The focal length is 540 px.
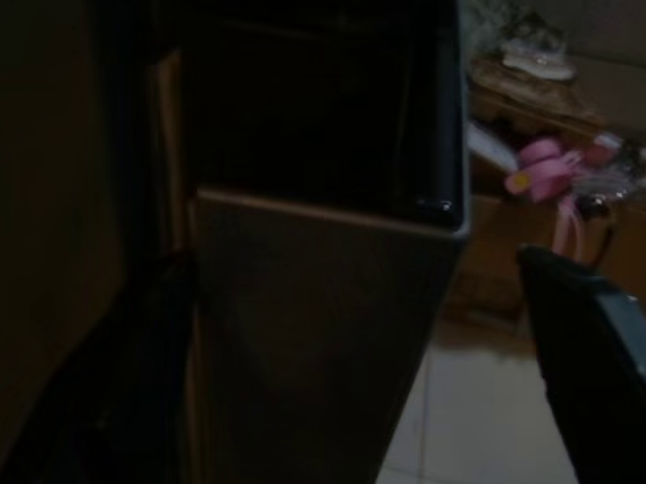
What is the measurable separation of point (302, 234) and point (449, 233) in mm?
25

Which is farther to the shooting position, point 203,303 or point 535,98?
point 535,98

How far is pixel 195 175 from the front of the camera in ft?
0.310

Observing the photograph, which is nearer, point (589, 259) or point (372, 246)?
point (372, 246)

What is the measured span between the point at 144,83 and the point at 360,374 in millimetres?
69

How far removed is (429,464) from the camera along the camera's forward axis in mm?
938

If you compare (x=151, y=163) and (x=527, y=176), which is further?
(x=527, y=176)

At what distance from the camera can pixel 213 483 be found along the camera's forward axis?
15.0 cm

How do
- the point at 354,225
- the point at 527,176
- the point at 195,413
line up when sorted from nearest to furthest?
the point at 354,225 → the point at 195,413 → the point at 527,176

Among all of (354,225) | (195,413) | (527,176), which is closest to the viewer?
(354,225)

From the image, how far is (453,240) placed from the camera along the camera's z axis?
0.091 m

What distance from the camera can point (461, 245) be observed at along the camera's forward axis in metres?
0.092

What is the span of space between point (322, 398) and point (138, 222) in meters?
0.053

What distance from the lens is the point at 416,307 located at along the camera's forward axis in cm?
9.6

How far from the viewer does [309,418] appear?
4.79 inches

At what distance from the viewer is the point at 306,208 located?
8.5cm

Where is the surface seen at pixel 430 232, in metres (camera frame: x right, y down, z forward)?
(0.018, -0.002, 0.089)

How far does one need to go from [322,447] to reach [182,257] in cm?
6.1

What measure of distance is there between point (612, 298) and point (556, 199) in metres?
0.996

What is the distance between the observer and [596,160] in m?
1.065

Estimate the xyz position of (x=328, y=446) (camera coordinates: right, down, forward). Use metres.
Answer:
(0.001, 0.047, 0.127)

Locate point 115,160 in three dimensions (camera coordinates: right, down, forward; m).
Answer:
(-0.035, -0.014, 0.092)

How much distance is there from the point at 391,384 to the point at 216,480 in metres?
0.067
